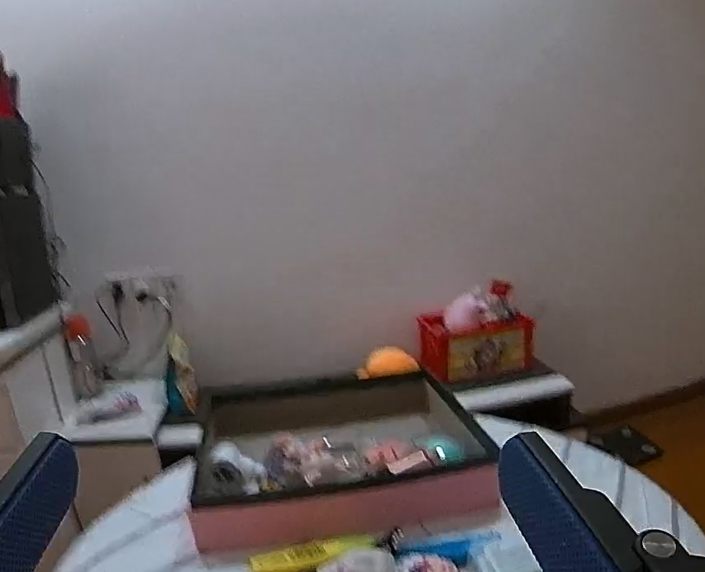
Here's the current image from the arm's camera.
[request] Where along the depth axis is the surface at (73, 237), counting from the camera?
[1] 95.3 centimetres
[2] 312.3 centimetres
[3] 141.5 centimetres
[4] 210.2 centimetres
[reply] [3] 141.5 centimetres
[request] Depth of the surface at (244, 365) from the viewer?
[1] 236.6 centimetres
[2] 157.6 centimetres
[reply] [2] 157.6 centimetres
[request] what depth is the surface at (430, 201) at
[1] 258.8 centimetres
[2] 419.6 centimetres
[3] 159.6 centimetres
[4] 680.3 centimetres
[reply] [3] 159.6 centimetres
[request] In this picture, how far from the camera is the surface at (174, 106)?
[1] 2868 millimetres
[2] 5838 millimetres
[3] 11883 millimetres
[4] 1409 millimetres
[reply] [4] 1409 millimetres
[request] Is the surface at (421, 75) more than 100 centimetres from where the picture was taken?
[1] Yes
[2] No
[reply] [1] Yes
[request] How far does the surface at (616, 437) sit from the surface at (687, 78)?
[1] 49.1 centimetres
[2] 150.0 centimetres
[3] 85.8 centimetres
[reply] [2] 150.0 centimetres
